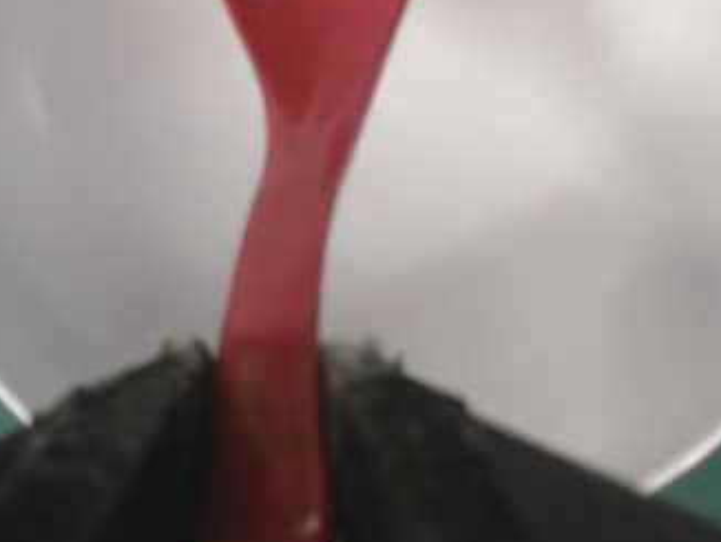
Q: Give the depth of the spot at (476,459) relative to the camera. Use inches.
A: Somewhere near 4.3in.
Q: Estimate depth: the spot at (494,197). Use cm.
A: Estimated at 25.7cm.
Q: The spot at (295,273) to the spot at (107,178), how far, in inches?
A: approx 3.7in
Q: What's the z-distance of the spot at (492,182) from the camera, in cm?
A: Looks like 25.7cm.
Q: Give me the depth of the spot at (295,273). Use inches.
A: It's roughly 6.6in from the lens.
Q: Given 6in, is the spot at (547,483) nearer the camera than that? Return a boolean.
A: True
